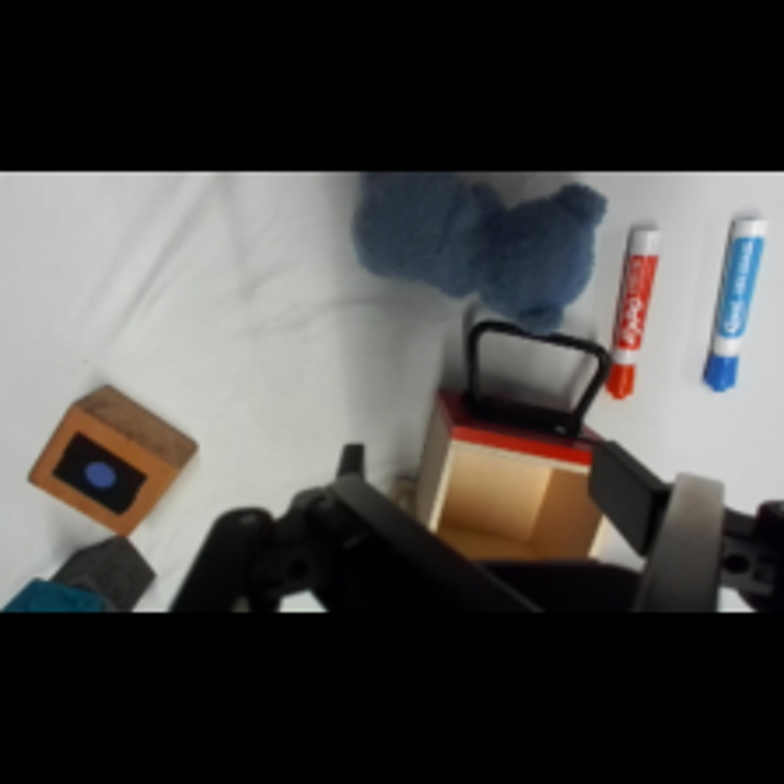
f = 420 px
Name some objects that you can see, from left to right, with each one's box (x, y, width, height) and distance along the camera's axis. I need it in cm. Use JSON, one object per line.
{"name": "wooden block", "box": [32, 388, 164, 148], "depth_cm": 32.2}
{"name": "blue teddy bear", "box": [354, 172, 252, 164], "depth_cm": 25.2}
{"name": "wooden drawer box", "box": [416, 392, 186, 168], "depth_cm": 36.1}
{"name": "red marker", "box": [606, 231, 56, 168], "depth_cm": 28.8}
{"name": "blue marker", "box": [704, 220, 62, 172], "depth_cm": 28.4}

